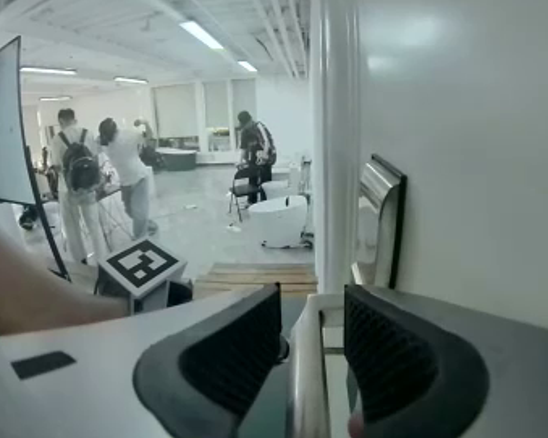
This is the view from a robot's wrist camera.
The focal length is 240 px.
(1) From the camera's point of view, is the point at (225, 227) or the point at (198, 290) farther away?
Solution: point at (225, 227)
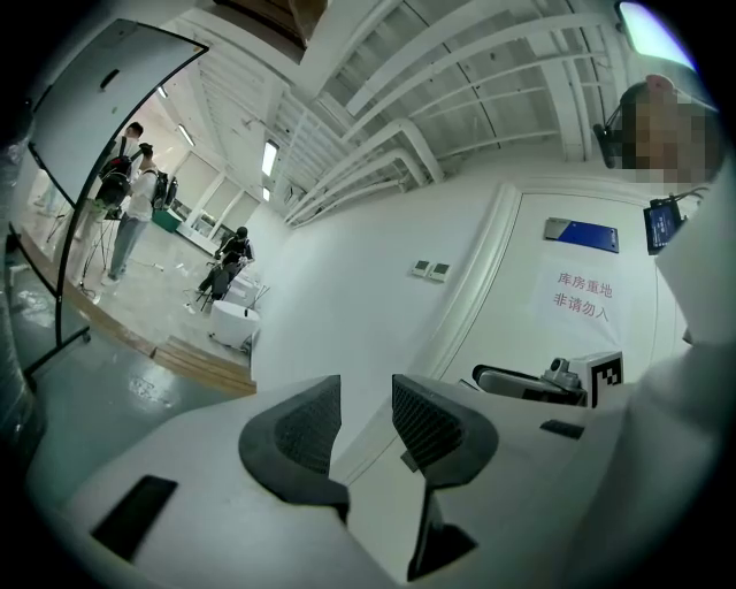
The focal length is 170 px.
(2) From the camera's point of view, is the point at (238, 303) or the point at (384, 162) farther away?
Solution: point at (238, 303)
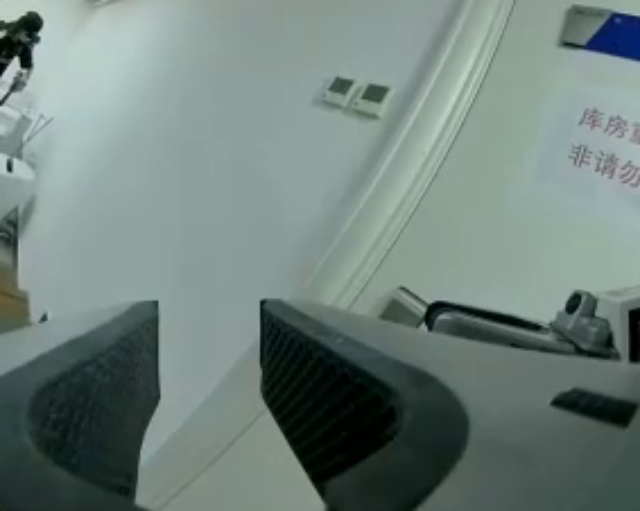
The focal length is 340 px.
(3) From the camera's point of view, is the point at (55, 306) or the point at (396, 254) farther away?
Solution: point at (55, 306)
